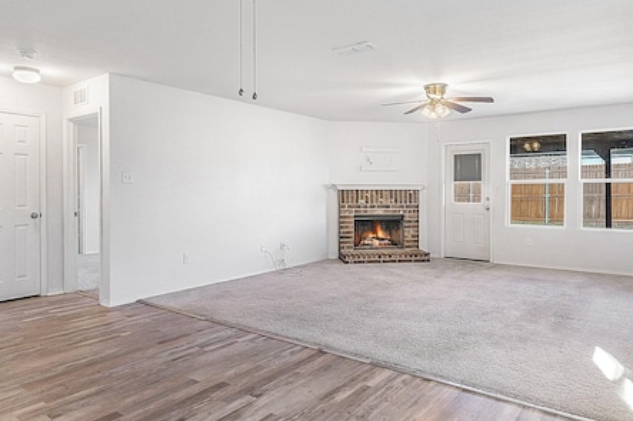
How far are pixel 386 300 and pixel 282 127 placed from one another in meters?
3.35

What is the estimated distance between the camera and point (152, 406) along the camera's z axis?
2.70 m

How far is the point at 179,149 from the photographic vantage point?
5.58 metres

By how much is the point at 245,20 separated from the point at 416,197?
18.6ft

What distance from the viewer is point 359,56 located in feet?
13.6

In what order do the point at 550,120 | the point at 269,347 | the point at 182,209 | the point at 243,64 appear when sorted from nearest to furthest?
the point at 269,347 → the point at 243,64 → the point at 182,209 → the point at 550,120

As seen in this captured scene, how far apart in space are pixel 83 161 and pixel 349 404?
25.6 ft

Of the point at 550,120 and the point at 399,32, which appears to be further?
the point at 550,120

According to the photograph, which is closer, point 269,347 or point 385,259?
point 269,347

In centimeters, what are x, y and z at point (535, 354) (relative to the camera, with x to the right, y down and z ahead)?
(164, 108, 338)

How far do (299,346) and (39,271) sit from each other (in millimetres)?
3685

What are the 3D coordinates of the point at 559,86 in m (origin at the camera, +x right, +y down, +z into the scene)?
(2.88, -1.48, 5.26)

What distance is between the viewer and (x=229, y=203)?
20.5 feet

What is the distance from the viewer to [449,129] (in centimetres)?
809

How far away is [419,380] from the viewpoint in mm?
3010

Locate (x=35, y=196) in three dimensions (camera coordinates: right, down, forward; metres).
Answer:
(-3.32, -0.18, 5.46)

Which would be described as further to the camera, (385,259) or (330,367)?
(385,259)

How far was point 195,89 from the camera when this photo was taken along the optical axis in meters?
5.59

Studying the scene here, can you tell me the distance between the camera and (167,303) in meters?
5.03

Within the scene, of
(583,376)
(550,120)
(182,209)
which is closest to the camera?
(583,376)

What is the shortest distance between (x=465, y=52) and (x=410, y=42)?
23.4 inches

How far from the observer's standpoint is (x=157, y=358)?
135 inches

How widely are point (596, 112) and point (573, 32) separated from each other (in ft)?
12.3
